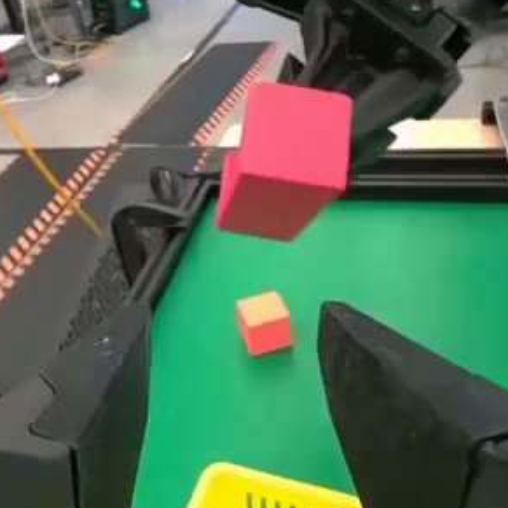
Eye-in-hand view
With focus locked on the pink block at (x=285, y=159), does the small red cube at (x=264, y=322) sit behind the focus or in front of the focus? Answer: behind the focus
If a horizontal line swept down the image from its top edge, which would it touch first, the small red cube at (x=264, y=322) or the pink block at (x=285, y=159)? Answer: the pink block
